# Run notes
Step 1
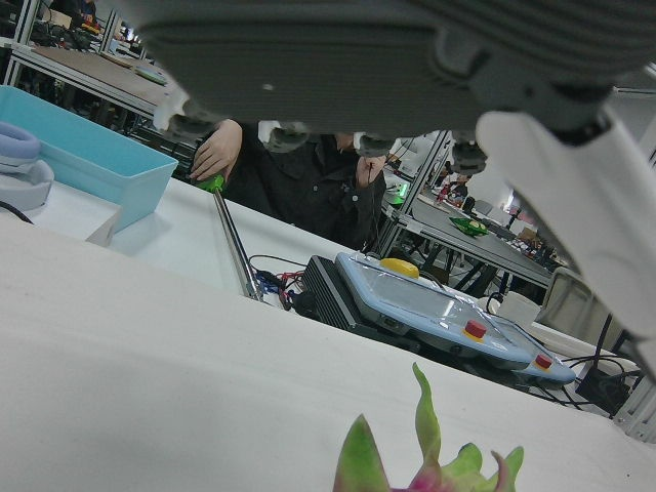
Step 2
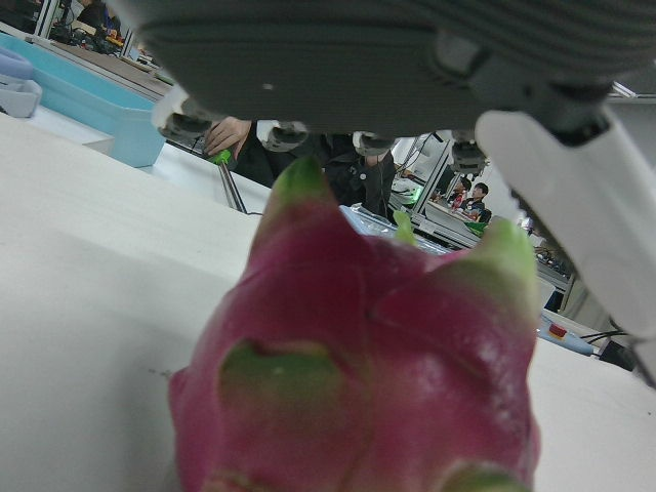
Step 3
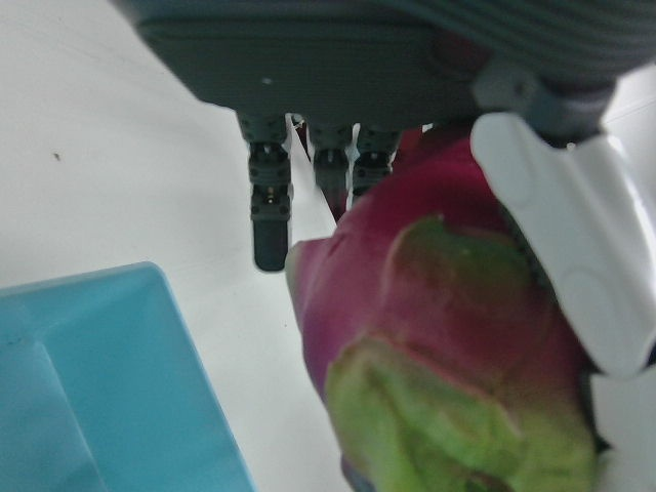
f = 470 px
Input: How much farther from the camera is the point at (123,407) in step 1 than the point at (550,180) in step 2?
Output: 8.8 inches
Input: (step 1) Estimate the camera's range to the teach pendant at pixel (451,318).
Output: approximately 29.4 inches
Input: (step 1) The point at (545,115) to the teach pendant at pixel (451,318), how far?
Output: approximately 27.7 inches
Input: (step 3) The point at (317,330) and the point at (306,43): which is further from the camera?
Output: the point at (317,330)
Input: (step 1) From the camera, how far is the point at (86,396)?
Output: approximately 11.7 inches
